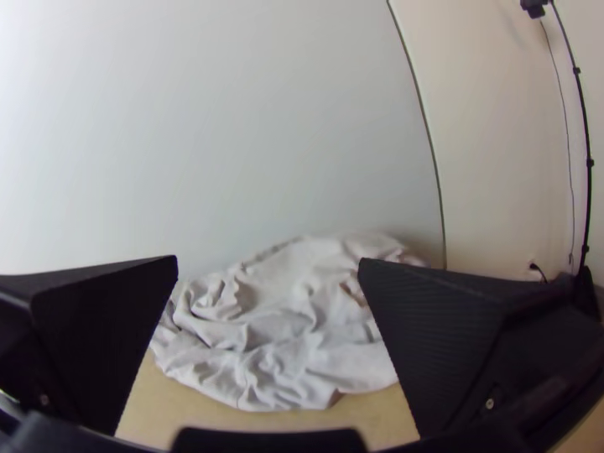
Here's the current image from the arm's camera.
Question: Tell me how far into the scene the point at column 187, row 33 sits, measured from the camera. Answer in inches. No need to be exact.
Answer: 18

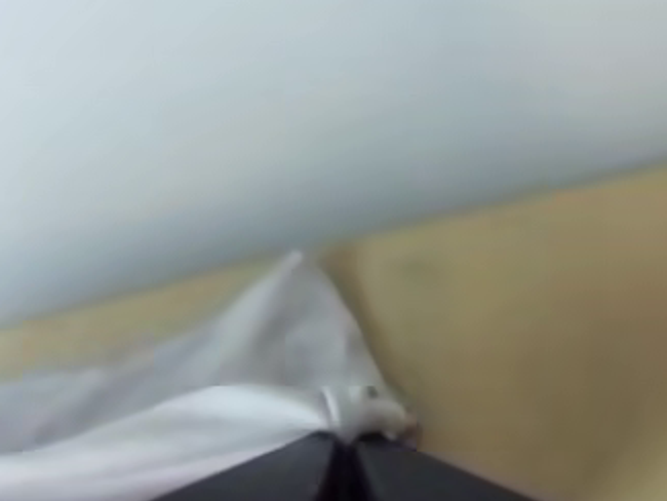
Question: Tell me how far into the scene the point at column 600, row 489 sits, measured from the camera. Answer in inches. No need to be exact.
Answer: 13

